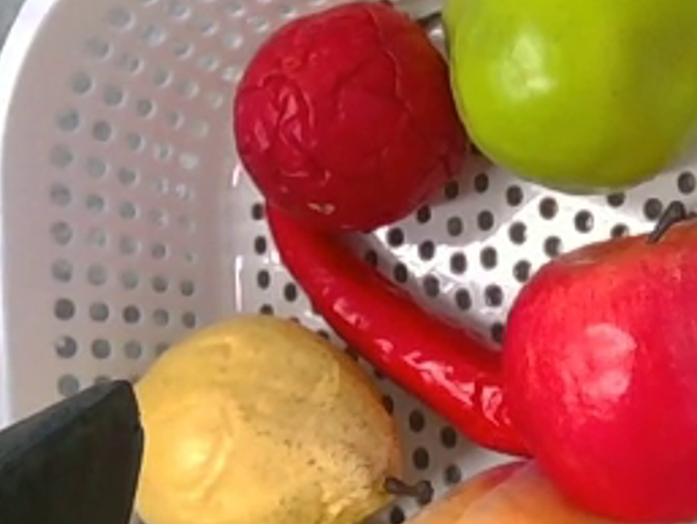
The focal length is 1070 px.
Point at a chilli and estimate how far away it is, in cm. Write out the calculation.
Location: (386, 327)
Edges: (369, 362), (414, 301)
Span in pixels = √((414 - 369)² + (362 - 301)²) = 76 px
Physical span ≈ 2.3 cm
Depth = focal length × physical span / span in pixels = 1070 × 2.3 / 76 = 32.4 cm
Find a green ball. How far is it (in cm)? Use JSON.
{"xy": [587, 47], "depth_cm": 25.7}
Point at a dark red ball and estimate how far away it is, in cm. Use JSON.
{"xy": [351, 115], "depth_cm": 28.7}
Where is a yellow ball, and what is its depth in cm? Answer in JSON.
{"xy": [267, 438], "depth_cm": 28.7}
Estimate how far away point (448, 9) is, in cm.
30.4
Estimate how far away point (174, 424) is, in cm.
29.4
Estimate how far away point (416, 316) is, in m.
0.317
